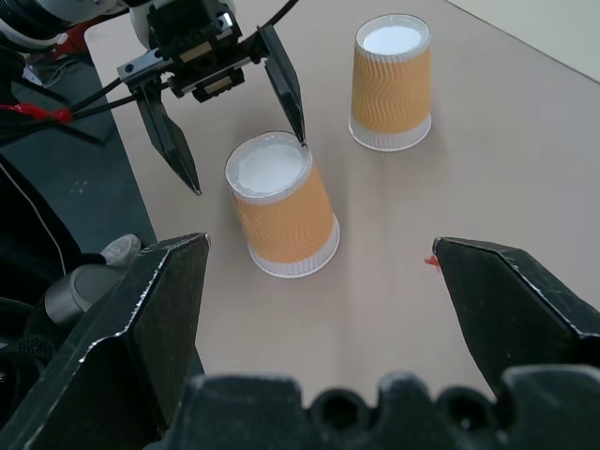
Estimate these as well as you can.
Q: Tell me the distance between the camera and the spot at (385,86). Give it in cm. Number only.
A: 28
Q: Where along the depth axis is the spot at (327,307), counting from the camera (cm)? Number only.
A: 26
Q: Report the depth difference of the spot at (212,307) with respect to the spot at (167,422). Give it in cm. Number only.
A: 21
